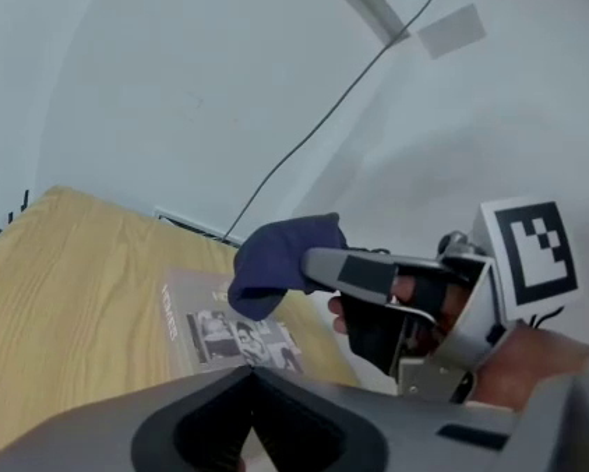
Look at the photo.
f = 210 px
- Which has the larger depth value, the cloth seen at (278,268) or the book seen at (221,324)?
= book
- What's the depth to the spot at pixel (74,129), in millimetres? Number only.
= 294
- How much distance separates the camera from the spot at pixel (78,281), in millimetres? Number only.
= 156
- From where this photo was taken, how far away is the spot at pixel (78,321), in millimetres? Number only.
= 127
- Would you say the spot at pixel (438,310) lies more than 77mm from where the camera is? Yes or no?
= Yes
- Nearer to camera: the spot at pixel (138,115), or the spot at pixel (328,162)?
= spot at pixel (138,115)
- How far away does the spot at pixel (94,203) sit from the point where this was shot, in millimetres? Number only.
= 267
